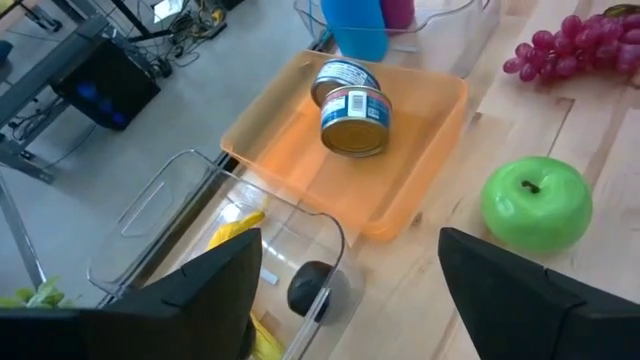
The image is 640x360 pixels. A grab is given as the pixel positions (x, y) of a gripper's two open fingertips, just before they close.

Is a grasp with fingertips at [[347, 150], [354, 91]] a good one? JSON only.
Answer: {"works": true}

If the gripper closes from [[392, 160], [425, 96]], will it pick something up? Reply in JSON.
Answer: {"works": false, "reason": "misses"}

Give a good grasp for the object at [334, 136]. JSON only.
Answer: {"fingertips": [[317, 131], [393, 109]]}

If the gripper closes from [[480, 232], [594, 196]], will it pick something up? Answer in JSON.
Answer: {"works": true}

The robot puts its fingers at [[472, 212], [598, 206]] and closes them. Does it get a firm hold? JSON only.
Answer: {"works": true}

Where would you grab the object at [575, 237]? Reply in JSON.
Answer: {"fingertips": [[475, 193], [599, 228]]}

